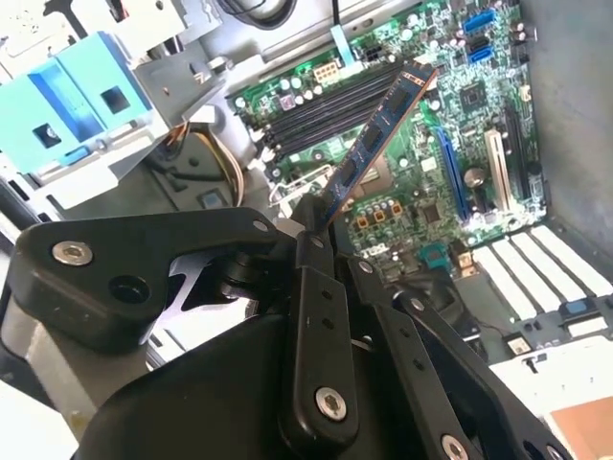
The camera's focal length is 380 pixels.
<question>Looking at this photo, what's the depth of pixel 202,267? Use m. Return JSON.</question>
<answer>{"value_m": 0.096}</answer>
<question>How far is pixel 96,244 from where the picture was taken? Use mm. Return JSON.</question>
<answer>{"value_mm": 74}</answer>
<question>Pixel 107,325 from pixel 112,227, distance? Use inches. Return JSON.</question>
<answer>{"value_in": 1.0}</answer>
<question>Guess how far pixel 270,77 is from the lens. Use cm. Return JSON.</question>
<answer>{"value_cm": 33.0}</answer>
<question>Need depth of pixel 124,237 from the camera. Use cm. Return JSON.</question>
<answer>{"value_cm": 8.0}</answer>
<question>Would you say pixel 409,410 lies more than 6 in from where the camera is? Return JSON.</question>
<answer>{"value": false}</answer>
